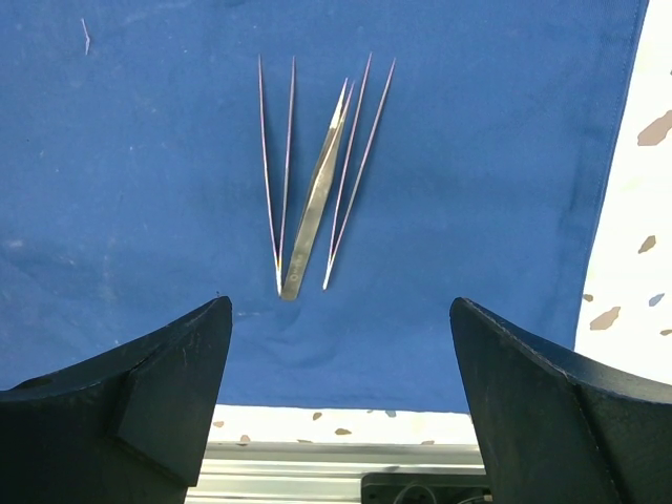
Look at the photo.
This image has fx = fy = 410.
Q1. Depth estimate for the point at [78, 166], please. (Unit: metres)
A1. 0.231 metres

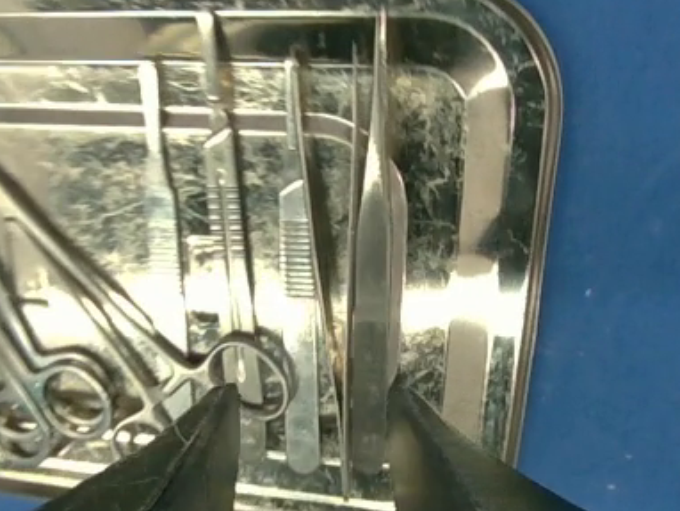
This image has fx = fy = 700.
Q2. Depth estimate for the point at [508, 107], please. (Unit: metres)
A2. 0.178 metres

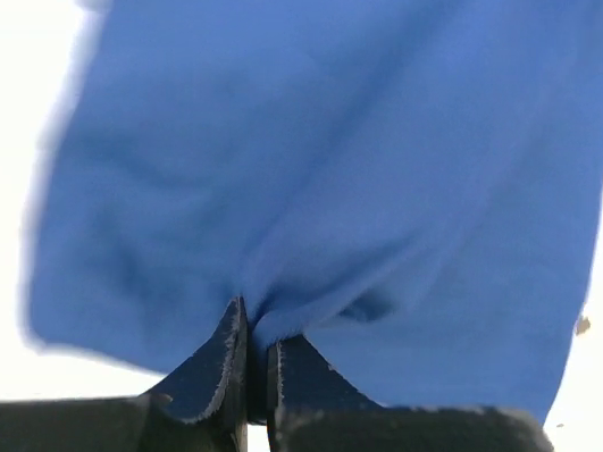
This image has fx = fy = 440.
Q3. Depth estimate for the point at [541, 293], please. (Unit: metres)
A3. 0.235 metres

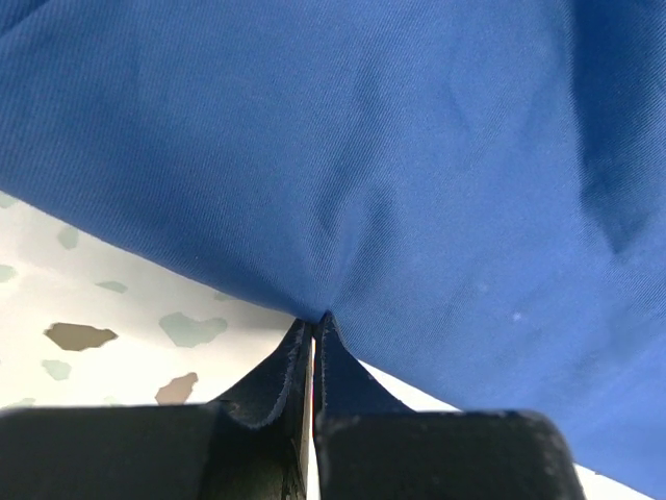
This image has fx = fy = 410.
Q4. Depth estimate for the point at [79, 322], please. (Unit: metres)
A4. 0.127 metres

